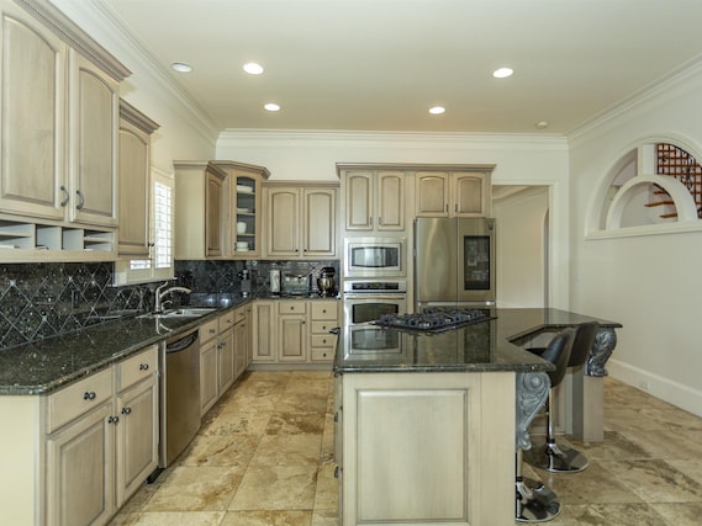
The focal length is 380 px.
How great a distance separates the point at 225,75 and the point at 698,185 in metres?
4.38

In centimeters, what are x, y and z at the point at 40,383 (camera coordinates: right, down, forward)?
(-111, 43, 142)

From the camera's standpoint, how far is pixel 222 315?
3430 mm

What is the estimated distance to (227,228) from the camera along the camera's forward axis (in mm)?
4325

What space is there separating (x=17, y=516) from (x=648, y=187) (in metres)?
5.93

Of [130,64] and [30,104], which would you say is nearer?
[30,104]

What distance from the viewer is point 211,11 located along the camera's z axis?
99.6 inches

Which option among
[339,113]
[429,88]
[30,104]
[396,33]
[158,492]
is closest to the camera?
[30,104]

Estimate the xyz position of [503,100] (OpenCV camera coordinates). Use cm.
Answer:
(155, -165, 383)

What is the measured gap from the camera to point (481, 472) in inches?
65.4

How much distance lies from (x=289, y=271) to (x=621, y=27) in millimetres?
3987

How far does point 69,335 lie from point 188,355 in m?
0.67

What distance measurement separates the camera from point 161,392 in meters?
2.30

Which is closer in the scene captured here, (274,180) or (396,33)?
(396,33)

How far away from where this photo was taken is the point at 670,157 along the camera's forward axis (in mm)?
3693

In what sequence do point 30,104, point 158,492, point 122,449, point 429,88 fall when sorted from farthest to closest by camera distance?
point 429,88
point 158,492
point 122,449
point 30,104

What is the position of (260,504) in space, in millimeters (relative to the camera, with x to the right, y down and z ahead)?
(-489, 1320, 2124)

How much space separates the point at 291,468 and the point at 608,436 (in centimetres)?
232

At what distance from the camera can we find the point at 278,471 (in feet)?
8.03

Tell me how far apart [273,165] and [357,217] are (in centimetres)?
140

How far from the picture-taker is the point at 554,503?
6.63 feet

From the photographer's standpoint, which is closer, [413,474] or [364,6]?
[413,474]

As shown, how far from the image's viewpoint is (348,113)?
424 centimetres
